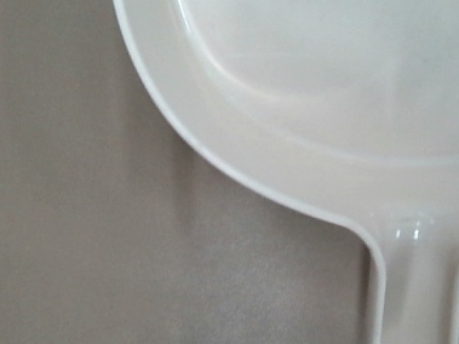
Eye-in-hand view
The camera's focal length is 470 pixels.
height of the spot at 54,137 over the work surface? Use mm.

0 mm.

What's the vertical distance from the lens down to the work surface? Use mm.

212 mm.

